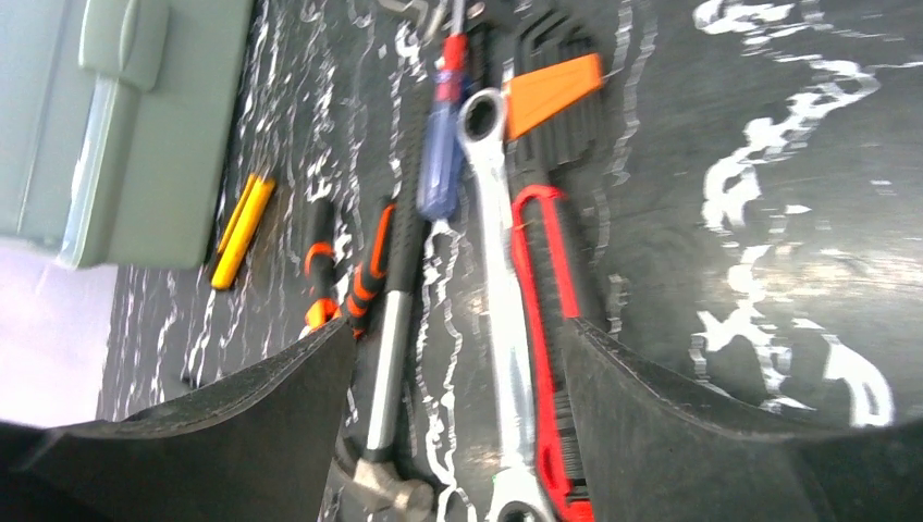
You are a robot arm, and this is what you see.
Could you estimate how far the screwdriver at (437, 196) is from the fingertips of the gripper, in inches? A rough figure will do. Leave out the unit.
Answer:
5
